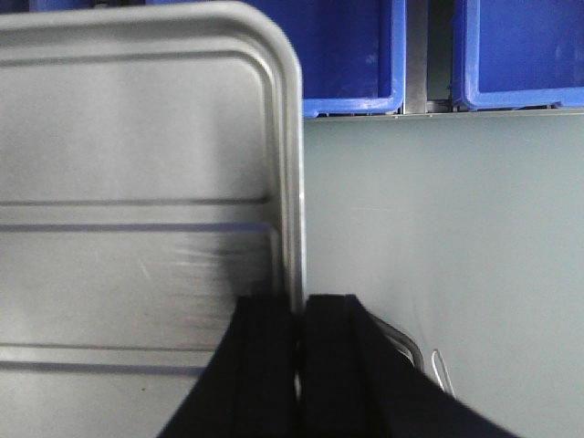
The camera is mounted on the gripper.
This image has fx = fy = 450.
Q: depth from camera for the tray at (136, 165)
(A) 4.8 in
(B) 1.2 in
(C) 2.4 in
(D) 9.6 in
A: (A) 4.8 in
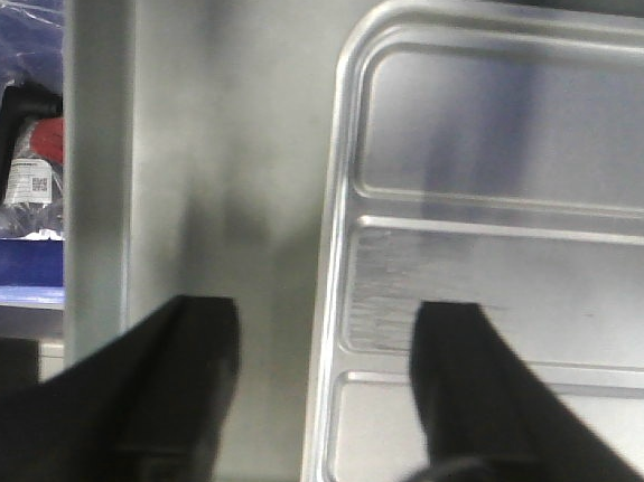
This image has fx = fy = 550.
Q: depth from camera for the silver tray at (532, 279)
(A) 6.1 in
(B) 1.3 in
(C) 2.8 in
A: (A) 6.1 in
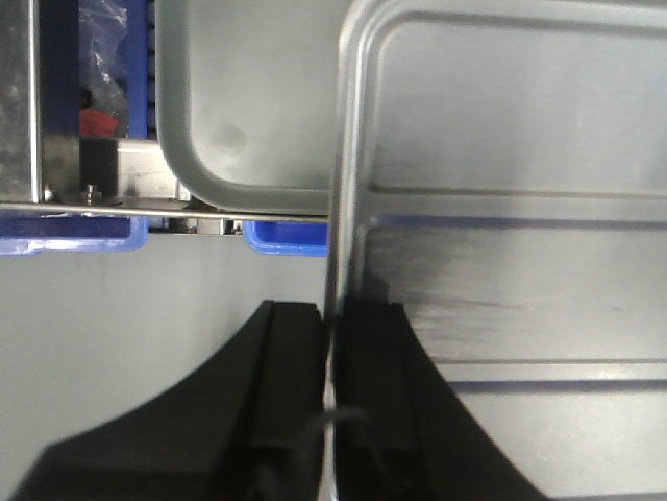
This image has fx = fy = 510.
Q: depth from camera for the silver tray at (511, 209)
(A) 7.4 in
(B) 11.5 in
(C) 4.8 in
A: (C) 4.8 in
